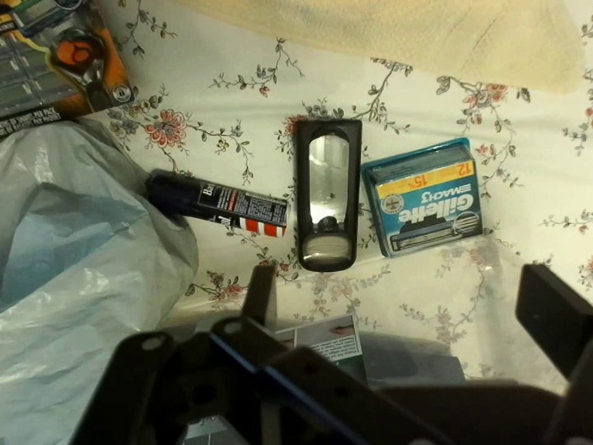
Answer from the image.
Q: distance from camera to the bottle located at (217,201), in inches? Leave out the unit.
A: 16.4
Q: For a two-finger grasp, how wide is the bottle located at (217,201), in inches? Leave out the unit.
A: 1.4
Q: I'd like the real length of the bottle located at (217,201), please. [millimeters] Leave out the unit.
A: 130
